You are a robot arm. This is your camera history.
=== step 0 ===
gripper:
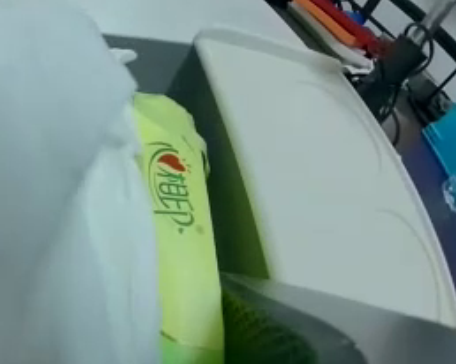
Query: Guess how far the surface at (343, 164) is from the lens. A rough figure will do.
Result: 17cm
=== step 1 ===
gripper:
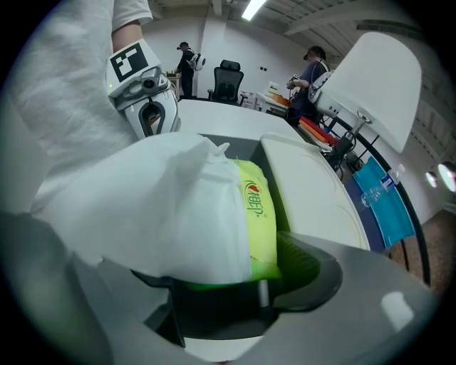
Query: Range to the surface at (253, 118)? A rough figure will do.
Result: 44cm
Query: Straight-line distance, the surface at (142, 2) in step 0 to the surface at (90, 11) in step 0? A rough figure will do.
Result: 9cm
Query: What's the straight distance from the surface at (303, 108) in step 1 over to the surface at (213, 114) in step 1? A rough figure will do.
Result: 90cm
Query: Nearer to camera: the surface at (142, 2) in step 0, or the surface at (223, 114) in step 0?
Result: The surface at (223, 114) in step 0
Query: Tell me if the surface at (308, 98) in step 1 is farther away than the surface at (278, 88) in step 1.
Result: Nope
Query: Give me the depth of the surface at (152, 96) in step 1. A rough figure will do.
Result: 13cm
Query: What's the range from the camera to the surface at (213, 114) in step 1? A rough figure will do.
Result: 40cm
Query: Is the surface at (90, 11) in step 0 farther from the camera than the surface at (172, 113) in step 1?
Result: Yep
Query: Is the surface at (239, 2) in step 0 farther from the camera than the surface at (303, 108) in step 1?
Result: Nope
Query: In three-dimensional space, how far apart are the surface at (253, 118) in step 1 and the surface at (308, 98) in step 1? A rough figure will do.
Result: 73cm
